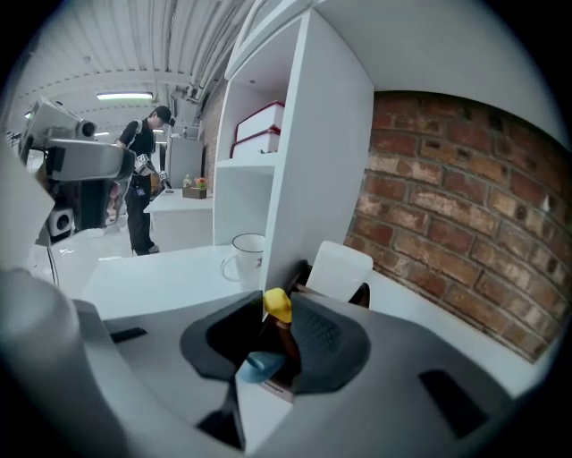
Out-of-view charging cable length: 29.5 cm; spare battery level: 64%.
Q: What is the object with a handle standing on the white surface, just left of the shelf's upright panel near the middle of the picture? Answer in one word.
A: Mug
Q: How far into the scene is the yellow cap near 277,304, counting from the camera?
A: Looking through the camera, the yellow cap near 277,304 is about 104 millimeters away.
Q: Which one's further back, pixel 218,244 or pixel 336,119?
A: In this photo, of pixel 218,244 and pixel 336,119, the more distant one is pixel 218,244.
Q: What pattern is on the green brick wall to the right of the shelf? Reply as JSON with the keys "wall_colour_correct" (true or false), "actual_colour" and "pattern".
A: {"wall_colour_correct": false, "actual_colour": "reddish-brown", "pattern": "rows of bricks with pale mortar"}
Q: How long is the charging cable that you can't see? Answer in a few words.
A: 29.5 cm
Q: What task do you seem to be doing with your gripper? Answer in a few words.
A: Gripping a small yellow-tipped object
